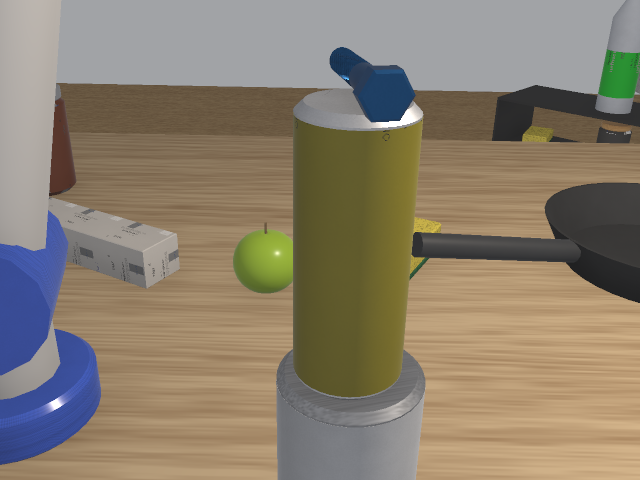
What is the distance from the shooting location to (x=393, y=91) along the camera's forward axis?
23.4 cm

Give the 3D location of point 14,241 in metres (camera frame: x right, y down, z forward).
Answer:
(-0.176, 0.001, 0.381)

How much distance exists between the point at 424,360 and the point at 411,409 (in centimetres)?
21.8

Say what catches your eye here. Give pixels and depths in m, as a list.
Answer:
- box [116,244]: 0.613 m
- bolt [375,86]: 0.232 m

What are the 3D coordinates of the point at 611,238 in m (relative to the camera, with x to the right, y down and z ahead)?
(0.320, -0.002, 0.725)

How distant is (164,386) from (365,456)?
0.745ft

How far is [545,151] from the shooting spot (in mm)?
1020

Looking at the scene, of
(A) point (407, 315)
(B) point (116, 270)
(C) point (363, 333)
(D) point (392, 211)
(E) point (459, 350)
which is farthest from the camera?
(B) point (116, 270)

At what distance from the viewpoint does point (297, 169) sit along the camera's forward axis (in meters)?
0.270

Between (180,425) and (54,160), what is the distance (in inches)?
18.67

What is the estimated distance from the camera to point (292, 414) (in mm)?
310

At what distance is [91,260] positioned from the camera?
641 millimetres

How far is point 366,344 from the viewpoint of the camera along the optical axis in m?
0.289

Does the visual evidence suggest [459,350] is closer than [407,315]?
Yes

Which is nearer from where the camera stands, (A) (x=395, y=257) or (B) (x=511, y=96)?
(A) (x=395, y=257)

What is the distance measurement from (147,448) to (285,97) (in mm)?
4617

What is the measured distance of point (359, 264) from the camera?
27.1 centimetres

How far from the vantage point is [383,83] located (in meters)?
0.232
